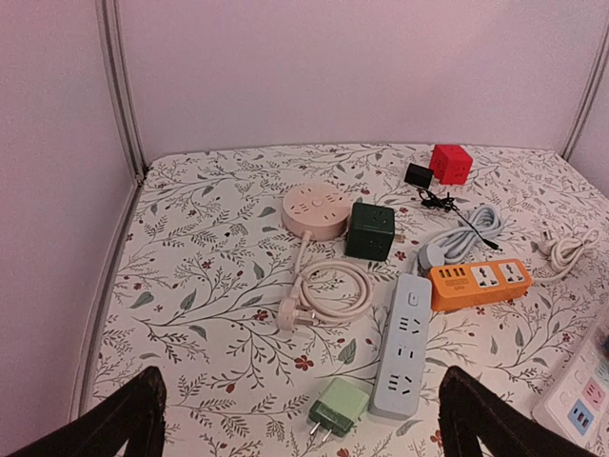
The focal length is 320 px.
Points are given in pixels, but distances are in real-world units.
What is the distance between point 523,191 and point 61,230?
32.59 inches

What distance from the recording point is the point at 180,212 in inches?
19.21

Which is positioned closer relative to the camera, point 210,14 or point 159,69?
point 210,14

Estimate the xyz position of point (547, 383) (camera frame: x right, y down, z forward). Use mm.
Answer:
(298, 193, 282)

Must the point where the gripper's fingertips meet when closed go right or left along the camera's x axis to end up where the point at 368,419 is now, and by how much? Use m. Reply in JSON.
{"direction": "right", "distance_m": 0.065}

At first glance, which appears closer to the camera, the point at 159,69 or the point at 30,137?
the point at 30,137

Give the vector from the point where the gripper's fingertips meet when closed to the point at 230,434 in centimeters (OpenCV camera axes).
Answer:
(-6.7, 14.5, 16.3)

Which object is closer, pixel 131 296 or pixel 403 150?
pixel 131 296

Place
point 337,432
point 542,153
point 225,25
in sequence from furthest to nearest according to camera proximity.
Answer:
point 542,153, point 225,25, point 337,432

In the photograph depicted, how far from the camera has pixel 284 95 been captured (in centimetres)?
58.7

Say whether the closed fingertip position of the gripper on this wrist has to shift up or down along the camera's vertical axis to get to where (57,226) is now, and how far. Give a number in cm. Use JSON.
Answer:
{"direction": "up", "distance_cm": 4.9}

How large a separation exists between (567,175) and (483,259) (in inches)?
21.18

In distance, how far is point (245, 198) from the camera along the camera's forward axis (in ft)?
1.706

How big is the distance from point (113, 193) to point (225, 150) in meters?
0.238

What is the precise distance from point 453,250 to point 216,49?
50.8cm

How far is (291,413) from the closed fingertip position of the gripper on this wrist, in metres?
0.225

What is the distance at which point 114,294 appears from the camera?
14.28 inches

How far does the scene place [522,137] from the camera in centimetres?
73.5

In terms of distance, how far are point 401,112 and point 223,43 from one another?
38.9 centimetres

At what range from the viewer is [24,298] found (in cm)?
24.3

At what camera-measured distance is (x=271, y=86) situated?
56.9cm

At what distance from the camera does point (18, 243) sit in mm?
245

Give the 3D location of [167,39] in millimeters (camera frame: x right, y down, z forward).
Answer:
(-233, -321, 471)

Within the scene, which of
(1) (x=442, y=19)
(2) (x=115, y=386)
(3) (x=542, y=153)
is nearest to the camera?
(2) (x=115, y=386)

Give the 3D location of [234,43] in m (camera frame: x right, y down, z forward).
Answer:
(-0.118, -0.316, 0.502)

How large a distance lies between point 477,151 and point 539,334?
1.650ft

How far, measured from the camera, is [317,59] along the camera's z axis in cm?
54.8
